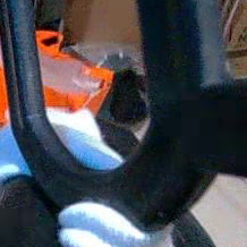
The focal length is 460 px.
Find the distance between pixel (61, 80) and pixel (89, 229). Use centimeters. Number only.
90.9

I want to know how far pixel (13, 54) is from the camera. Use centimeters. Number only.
7.6

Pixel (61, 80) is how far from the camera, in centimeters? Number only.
95.6

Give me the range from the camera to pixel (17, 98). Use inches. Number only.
3.0

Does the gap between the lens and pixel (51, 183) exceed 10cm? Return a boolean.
false

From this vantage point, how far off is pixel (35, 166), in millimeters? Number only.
73

